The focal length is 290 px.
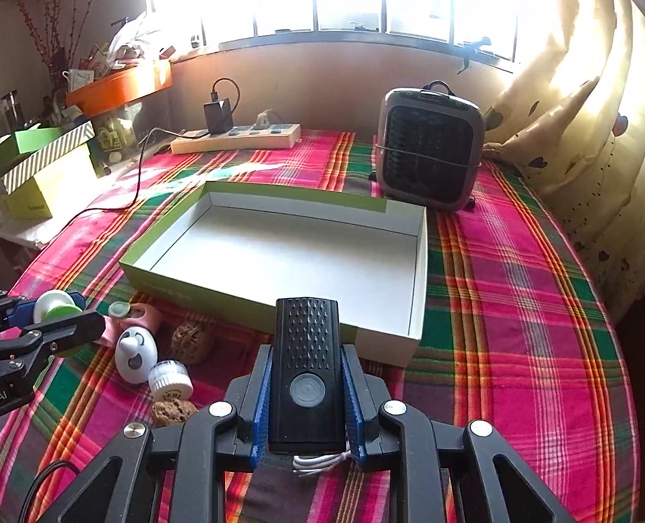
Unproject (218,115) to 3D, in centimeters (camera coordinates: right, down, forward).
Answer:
(-18.8, -27.6, 46.2)

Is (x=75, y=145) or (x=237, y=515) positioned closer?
(x=237, y=515)

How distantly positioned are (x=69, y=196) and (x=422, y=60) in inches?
29.25

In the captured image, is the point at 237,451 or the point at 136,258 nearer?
the point at 237,451

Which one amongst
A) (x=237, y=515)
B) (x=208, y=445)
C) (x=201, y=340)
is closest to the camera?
(x=208, y=445)

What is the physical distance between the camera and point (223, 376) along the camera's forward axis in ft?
0.56

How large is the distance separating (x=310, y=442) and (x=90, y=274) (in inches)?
11.99

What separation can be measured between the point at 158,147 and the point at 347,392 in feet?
2.25

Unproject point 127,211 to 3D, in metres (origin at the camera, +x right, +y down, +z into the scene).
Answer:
(-0.273, -0.075, 0.335)

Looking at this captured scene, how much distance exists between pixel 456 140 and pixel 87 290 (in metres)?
0.41

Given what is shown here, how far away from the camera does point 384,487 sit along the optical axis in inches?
4.70

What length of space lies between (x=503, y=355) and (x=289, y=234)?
0.22 meters

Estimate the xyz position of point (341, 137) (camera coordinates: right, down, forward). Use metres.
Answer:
(0.039, -0.238, 0.515)

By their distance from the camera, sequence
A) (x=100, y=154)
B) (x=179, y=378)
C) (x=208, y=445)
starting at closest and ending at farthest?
(x=208, y=445), (x=179, y=378), (x=100, y=154)

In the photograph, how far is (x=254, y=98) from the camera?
0.58 meters

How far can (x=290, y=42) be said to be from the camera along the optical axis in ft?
1.58

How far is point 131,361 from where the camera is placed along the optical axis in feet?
0.51

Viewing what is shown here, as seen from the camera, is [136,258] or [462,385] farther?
[136,258]

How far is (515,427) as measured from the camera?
13.6cm

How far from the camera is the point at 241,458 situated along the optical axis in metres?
0.06

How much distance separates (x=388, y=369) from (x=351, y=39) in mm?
594

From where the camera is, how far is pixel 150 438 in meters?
0.06

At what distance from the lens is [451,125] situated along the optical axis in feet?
0.81
